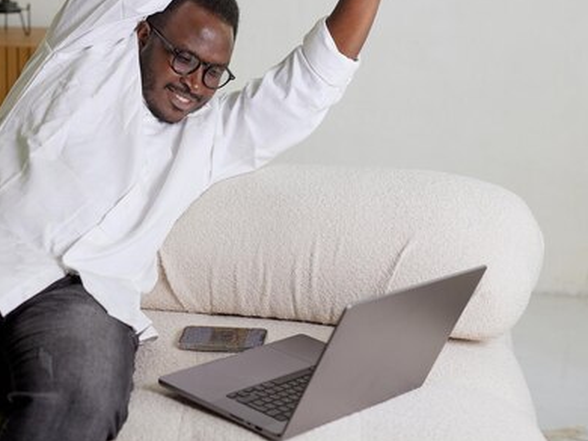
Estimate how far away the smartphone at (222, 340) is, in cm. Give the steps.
Opposite edges: (178, 338), (265, 341)
Real span across the line of sight ~ 15.0 cm
Apparent span = sqrt((265 - 178)**2 + (341 - 338)**2) = 87 px
Focal length ~ 1240 px
Depth = focal length * real span / apparent span = 1240 * 15.0 / 87 = 213.8 cm
